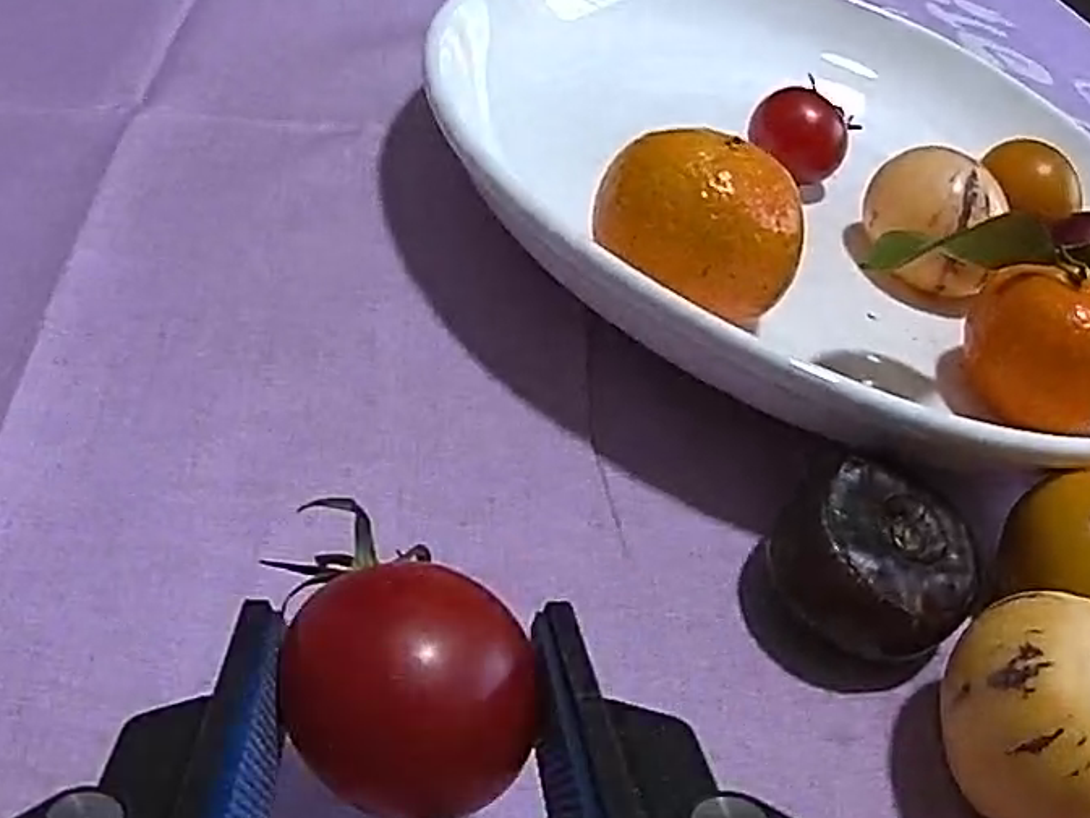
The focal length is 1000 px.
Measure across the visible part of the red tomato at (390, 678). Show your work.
Physical size: about 3.2 cm
Opposite edges: (290, 612), (524, 767)
Apparent size = sqrt((524 - 290)^2 + (767 - 612)^2) = 281 px
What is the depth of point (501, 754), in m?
0.105
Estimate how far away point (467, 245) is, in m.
0.253
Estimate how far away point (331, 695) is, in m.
0.105
